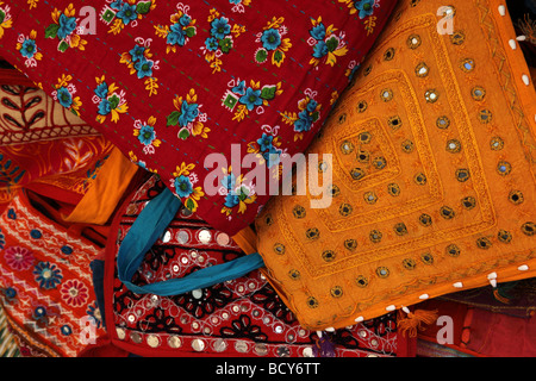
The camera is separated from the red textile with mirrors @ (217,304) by 77 centimeters.
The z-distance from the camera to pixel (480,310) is 75 centimeters.
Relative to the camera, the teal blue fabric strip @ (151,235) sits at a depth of 77 centimeters.
